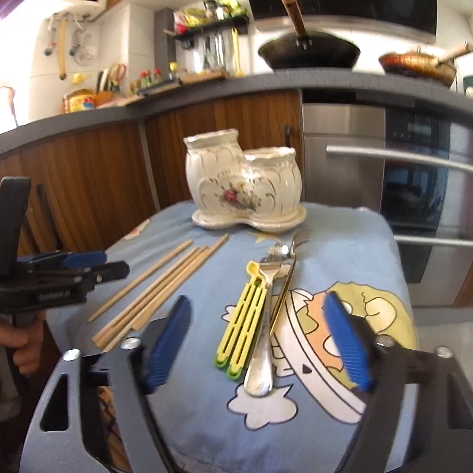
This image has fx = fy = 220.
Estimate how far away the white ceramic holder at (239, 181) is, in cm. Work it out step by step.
Real size: about 16.6 cm
Edge pixels: (188, 187), (301, 176)
Size in pixels = sqrt((301 - 188)^2 + (187 - 176)^2) = 114 px
Depth = focal length * real size / size in pixels = 220 * 16.6 / 114 = 32.0 cm
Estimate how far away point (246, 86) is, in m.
0.432
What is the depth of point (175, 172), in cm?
62.3
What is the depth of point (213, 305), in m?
0.212
